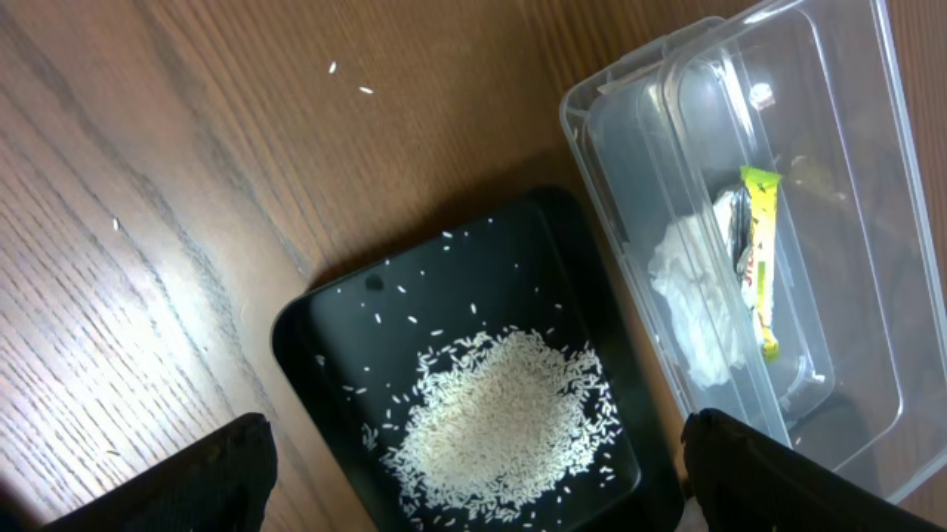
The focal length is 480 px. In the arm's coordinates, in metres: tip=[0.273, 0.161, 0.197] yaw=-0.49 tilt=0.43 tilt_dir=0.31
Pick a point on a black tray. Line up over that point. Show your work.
Black tray: at (521, 268)
Going straight down, the gripper lands at: (371, 271)
Error right in the picture ≈ 0.098 m
Error up in the picture ≈ -0.001 m
Picture right, in the arm's axes = (cos(yaw), sin(yaw)) = (cos(-0.49), sin(-0.49)) = (0.882, -0.471)
Picture up, in the arm's axes = (-sin(yaw), cos(yaw)) = (0.471, 0.882)
Move = error right × picture right + error up × picture up = 0.098 × (0.882, -0.471) + (-0.001) × (0.471, 0.882) = (0.086, -0.047) m
New position = tip + move = (0.273, 0.161) + (0.086, -0.047) = (0.359, 0.114) m
Length of the move = √(0.086² + (-0.047)²) = 0.098 m
Lined up already (within 0.02 m)? 0.098 ≥ 0.02, so no
